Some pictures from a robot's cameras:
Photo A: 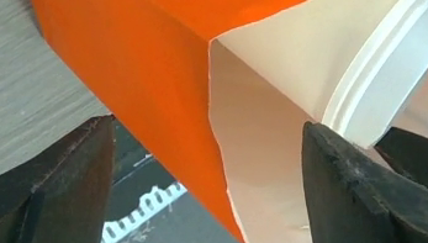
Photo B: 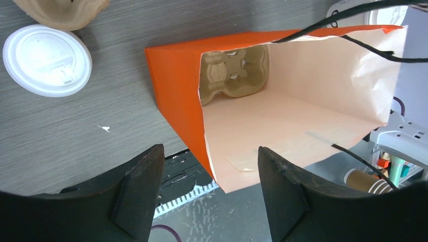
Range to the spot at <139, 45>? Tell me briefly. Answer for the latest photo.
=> It's 35.8 centimeters away.
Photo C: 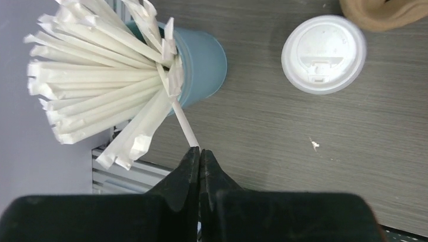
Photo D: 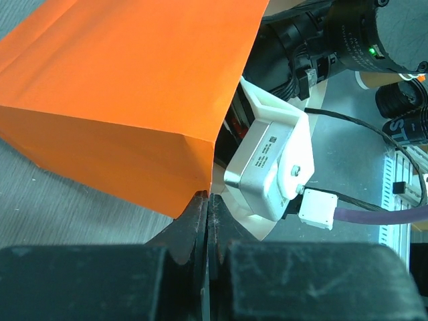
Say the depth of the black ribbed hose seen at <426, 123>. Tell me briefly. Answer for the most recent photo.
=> About 60.8 centimeters from the camera.
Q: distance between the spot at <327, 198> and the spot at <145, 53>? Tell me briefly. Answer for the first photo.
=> approx 13.0 centimeters
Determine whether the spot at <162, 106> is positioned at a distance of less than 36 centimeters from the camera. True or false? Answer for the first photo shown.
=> true
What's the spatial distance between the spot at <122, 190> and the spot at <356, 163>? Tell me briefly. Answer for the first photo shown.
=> About 42.3 centimeters.
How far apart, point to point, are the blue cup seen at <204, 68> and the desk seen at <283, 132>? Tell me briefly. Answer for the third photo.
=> 16.7 centimeters or so.
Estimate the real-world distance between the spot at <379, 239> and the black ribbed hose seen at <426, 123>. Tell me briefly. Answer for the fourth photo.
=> roughly 26.5 centimeters
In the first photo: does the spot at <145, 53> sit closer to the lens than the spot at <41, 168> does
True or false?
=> false
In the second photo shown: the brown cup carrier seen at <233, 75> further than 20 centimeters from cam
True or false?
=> true
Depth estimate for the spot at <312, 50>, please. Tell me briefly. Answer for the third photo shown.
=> It's roughly 31.8 centimeters from the lens.
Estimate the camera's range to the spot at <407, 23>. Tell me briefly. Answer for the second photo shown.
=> Its depth is about 61.2 centimeters.
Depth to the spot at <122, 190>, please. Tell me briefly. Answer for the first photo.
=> It's roughly 50.9 centimeters from the lens.
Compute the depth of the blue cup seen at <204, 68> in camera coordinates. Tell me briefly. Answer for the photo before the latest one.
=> 29.8 centimeters or so.
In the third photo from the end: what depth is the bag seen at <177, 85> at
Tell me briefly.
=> I'd say 21.9 centimeters.
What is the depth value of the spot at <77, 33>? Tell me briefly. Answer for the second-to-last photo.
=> It's about 21.1 centimeters away.
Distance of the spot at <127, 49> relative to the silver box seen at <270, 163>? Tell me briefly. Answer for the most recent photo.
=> My estimate is 10.6 centimeters.
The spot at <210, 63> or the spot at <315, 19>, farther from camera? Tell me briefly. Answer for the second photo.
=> My answer is the spot at <315, 19>.
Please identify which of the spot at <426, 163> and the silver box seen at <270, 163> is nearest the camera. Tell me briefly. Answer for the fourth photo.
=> The silver box seen at <270, 163>, by the look of it.
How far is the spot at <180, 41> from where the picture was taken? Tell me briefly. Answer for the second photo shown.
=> About 38.2 centimeters from the camera.
